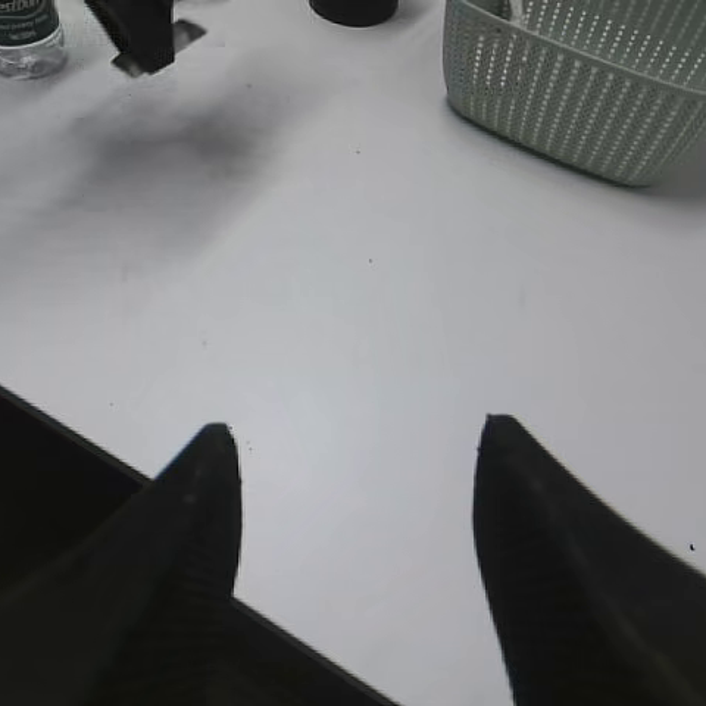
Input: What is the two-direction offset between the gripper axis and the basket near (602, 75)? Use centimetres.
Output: 15.2 centimeters right and 2.9 centimeters up to line up with the basket.
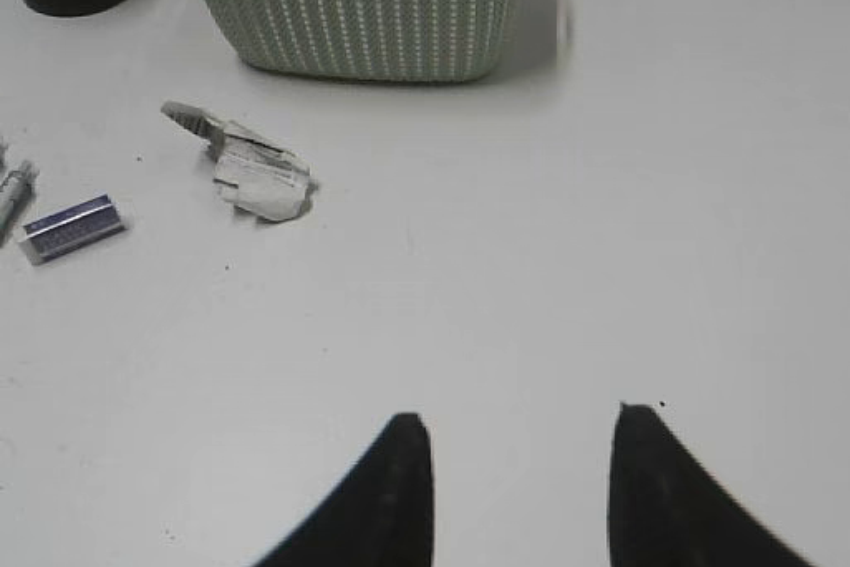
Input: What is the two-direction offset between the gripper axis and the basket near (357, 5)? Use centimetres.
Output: 8.7 centimeters left and 3.6 centimeters up to line up with the basket.
